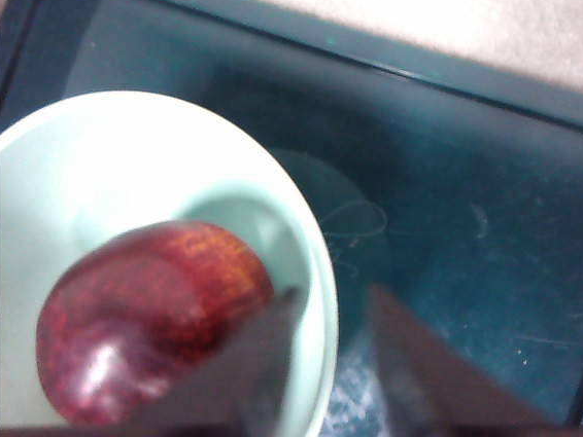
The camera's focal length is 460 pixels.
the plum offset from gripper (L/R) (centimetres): left by 4
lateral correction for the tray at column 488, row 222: right
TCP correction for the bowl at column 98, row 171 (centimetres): left by 7, up by 2
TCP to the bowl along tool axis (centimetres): 3
